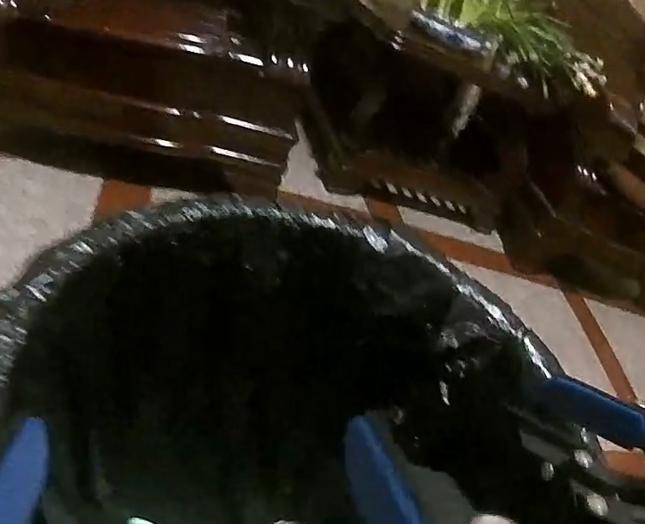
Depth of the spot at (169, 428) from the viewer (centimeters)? 35.4
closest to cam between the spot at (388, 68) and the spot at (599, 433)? spot at (599, 433)
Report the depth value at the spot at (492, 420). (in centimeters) 33.9
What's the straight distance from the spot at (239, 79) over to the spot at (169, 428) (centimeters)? 93.9
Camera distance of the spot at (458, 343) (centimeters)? 35.0
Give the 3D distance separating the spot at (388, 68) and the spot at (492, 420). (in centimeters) 122.6
